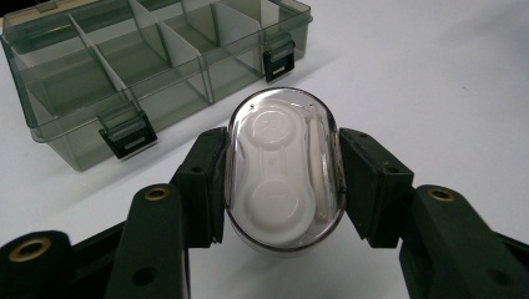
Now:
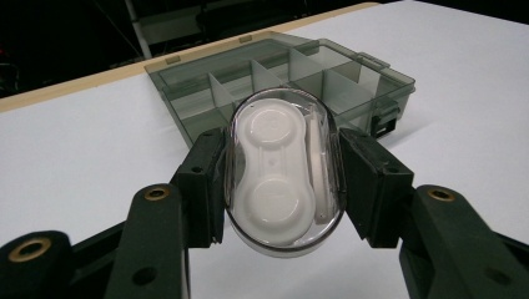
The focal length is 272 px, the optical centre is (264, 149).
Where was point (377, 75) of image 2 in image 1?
[276, 7]
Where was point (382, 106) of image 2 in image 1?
[272, 39]
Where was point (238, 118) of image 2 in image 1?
moved
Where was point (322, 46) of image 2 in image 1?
out of view
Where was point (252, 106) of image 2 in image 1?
moved
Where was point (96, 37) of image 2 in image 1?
out of view
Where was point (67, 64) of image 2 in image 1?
out of view
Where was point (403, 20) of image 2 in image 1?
out of view
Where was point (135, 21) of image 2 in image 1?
out of view
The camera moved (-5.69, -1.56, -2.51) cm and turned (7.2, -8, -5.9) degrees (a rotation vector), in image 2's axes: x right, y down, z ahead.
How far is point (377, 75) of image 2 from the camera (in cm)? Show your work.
In image 1: (276, 7)
Lens distortion: small
With the camera's turn undone = (276, 7) rotated by (-7.2, 8, 5.9) degrees = (325, 50)
Parallax in x = 325 - 377 = -52 px
Pixels from centre = 325 - 264 = 61 px
Depth = (focal length * move right - pixels from centre * move ahead) / parallax = (272 * (-5.69) - 61 * (-2.51)) / (-52) = (-1547.68 - (-153.11)) / (-52) = -1394.57 / (-52) = 26.8 cm
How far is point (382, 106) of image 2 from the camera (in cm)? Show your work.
In image 1: (272, 39)
Lens distortion: small
With the camera's turn undone = (272, 39) rotated by (-7.2, 8, 5.9) degrees = (319, 79)
Parallax in x = 319 - 382 = -63 px
Pixels from centre = 319 - 264 = 55 px
Depth = (focal length * move right - pixels from centre * move ahead) / parallax = (272 * (-5.69) - 55 * (-2.51)) / (-63) = (-1547.68 - (-138.05)) / (-63) = -1409.63 / (-63) = 22.4 cm
